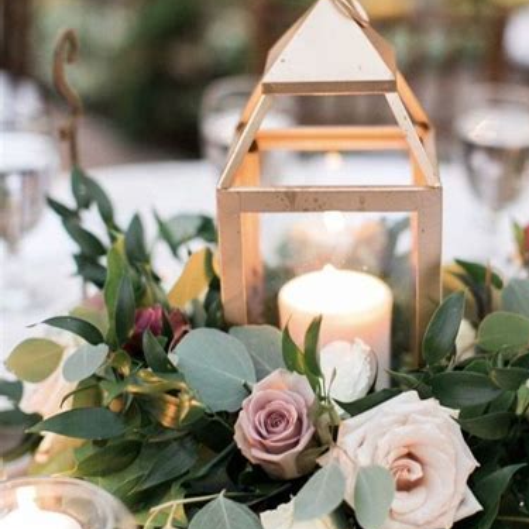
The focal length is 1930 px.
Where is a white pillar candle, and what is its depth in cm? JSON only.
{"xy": [340, 309], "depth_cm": 119.7}
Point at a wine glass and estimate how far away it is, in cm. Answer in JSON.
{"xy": [501, 147], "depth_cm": 160.4}
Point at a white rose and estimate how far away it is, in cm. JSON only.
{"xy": [411, 463], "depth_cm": 110.1}
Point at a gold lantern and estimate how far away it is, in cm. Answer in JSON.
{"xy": [327, 71], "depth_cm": 118.5}
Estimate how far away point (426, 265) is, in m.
1.192
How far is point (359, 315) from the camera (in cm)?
119.1
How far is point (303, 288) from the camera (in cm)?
122.8
